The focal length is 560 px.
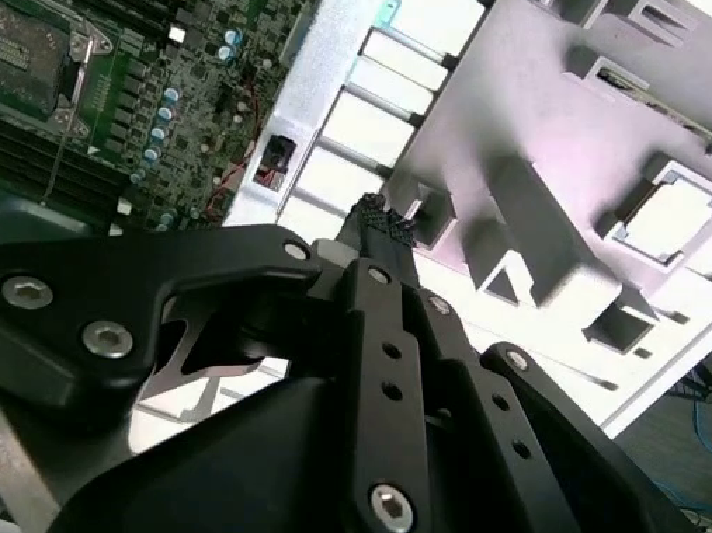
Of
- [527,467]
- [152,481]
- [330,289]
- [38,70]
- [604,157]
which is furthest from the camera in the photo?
[604,157]

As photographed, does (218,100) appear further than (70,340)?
Yes

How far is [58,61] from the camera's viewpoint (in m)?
0.313

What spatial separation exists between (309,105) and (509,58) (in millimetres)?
197

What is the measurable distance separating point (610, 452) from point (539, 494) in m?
0.031

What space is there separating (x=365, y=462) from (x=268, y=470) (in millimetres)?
12

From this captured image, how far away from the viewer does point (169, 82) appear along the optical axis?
321 millimetres

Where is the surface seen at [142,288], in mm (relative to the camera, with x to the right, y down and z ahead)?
(-32, 3, 83)

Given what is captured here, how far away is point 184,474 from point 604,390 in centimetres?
48.3

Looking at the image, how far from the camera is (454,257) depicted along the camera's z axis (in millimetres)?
405

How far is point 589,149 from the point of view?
14.23 inches

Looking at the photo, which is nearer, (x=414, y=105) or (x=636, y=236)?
(x=414, y=105)

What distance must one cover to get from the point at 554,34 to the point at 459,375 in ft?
0.949

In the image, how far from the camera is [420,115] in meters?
0.355

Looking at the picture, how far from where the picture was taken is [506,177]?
365mm

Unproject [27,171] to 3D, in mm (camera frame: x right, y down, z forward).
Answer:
(-211, -61, 347)

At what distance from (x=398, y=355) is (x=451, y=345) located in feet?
0.067

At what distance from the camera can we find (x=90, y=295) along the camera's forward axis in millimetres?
77

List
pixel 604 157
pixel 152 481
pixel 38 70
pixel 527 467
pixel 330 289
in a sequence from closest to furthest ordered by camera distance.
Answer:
pixel 152 481 < pixel 527 467 < pixel 330 289 < pixel 38 70 < pixel 604 157

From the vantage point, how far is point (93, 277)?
0.263 feet

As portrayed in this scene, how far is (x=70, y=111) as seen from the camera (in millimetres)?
326

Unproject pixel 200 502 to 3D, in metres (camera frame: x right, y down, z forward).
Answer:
(-0.017, 0.026, 0.060)

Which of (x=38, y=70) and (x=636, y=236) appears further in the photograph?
(x=636, y=236)
